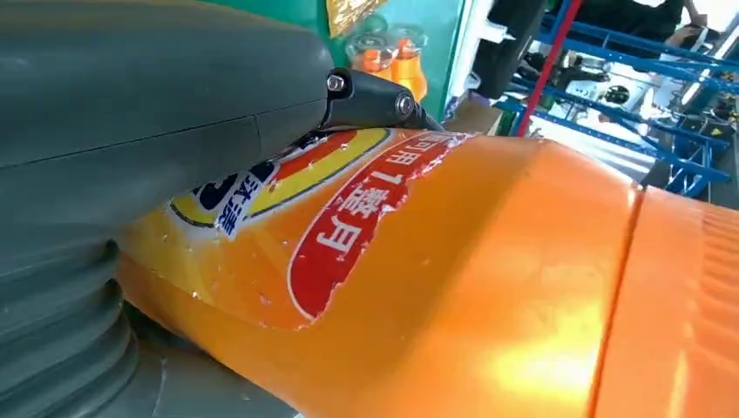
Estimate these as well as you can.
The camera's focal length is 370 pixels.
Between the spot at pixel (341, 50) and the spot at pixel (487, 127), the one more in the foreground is the spot at pixel (341, 50).
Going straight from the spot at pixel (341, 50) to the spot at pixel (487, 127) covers 693 millimetres.
